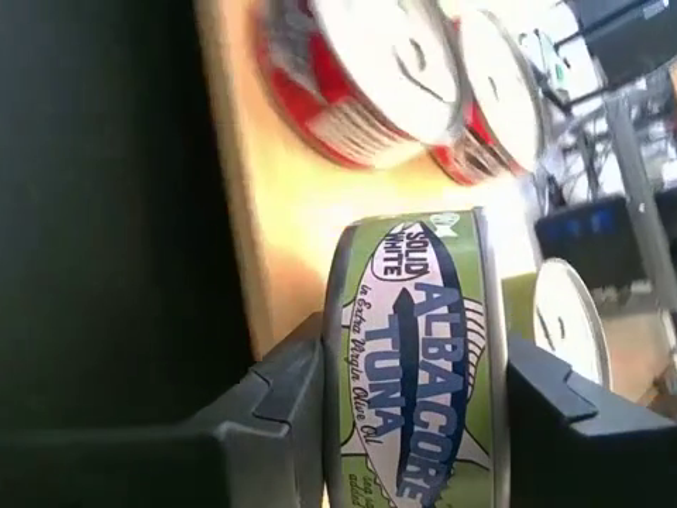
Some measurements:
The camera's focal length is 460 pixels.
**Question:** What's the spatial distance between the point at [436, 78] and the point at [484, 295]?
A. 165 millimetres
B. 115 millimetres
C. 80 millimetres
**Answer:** B. 115 millimetres

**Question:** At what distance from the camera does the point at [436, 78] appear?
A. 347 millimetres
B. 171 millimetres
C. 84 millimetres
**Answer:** B. 171 millimetres

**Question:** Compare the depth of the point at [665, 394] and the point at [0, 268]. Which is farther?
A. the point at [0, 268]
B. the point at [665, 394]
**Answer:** B. the point at [665, 394]

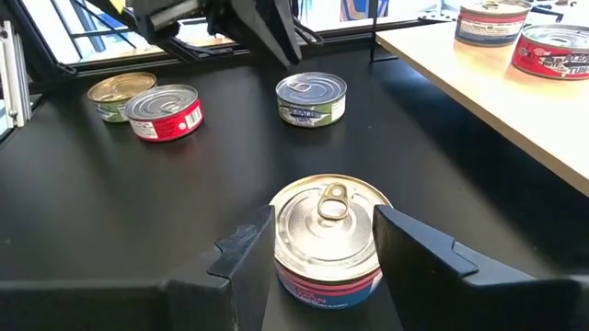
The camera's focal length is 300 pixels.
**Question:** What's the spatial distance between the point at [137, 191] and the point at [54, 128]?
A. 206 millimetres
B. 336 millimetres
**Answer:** A. 206 millimetres

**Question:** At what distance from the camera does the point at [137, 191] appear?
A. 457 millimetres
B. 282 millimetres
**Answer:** B. 282 millimetres

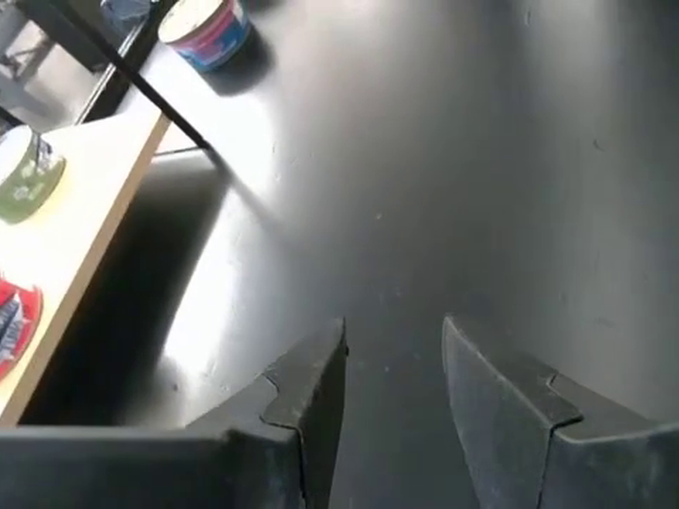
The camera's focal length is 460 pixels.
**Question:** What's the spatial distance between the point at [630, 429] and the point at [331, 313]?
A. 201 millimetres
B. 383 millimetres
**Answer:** A. 201 millimetres

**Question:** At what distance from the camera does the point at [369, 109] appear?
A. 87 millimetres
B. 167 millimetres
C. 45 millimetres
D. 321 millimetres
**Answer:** D. 321 millimetres

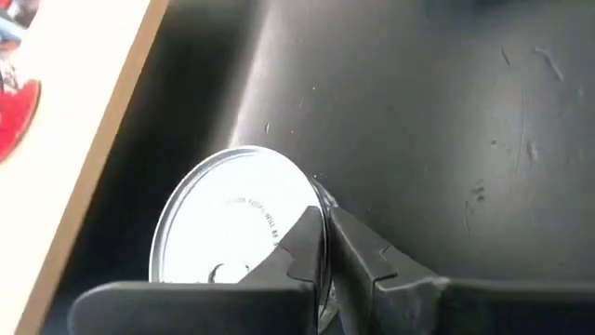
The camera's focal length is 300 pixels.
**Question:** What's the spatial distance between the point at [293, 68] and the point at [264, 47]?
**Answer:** 24 millimetres

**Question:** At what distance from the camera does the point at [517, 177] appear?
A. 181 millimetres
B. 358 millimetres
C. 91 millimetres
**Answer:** C. 91 millimetres

